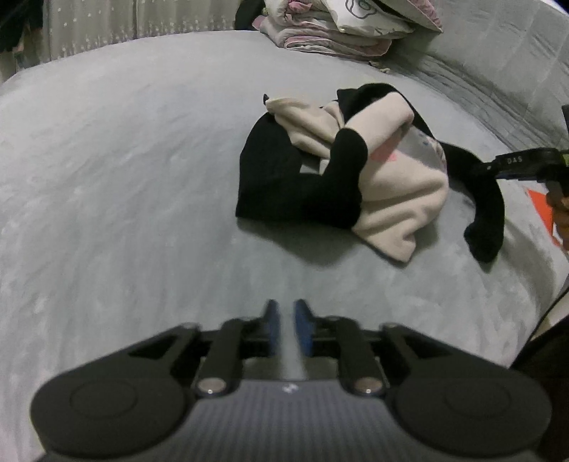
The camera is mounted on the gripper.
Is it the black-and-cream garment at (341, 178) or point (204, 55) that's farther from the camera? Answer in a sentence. As for the black-and-cream garment at (341, 178) and point (204, 55), the farther away is point (204, 55).
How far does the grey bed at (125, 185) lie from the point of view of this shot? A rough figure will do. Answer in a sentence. The camera's distance to the grey bed at (125, 185) comes out to 23 centimeters.
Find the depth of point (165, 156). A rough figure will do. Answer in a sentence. The image puts point (165, 156) at a depth of 27 centimeters.
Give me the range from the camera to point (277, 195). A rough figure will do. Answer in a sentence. Point (277, 195) lies at roughly 21 centimeters from the camera.
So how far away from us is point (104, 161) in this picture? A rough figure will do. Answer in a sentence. The camera depth at point (104, 161) is 25 centimeters.
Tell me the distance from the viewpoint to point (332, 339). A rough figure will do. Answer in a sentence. Relative to the camera, point (332, 339) sits at a depth of 9 centimeters.
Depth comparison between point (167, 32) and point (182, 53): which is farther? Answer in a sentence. Looking at point (167, 32) and point (182, 53), the one further back is point (167, 32).
